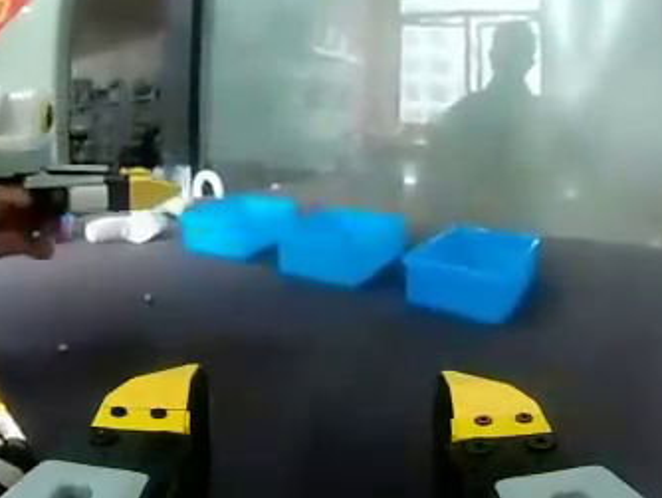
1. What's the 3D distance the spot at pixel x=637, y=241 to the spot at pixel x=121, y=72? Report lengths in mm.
1577 millimeters
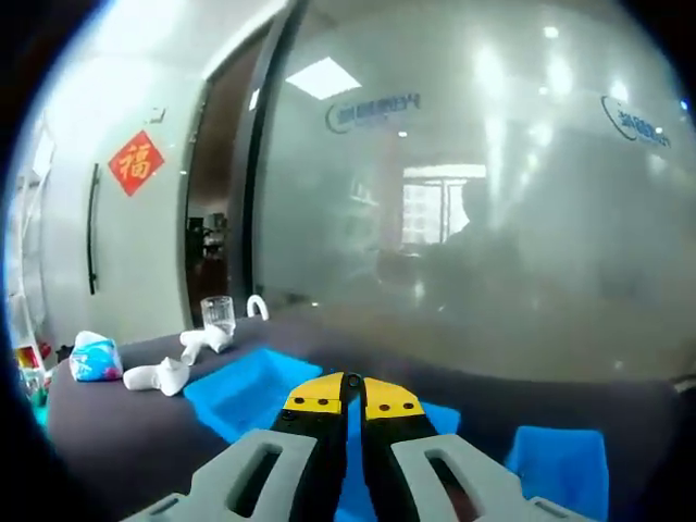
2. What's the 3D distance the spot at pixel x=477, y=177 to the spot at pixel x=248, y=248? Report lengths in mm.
662 millimeters
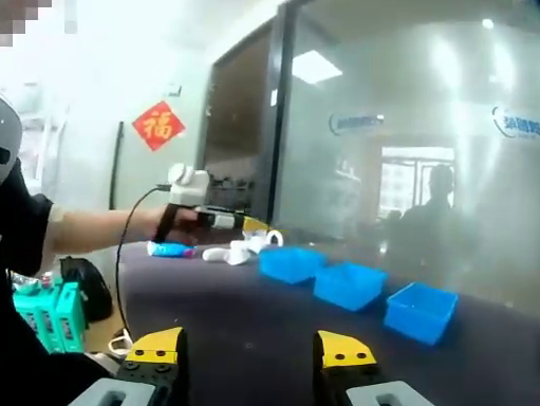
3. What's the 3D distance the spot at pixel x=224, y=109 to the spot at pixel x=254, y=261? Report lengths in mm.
1396 millimeters
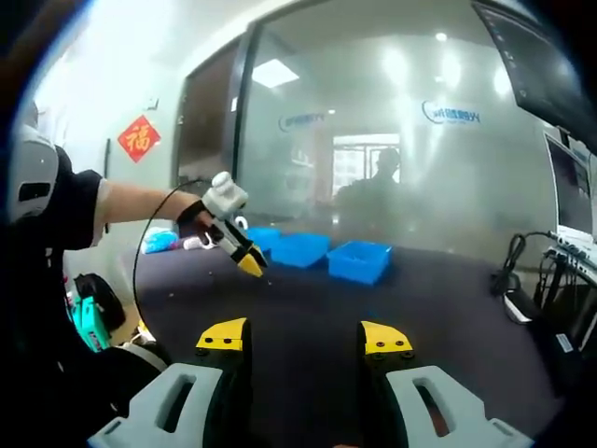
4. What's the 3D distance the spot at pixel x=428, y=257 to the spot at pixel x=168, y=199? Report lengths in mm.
717 millimeters
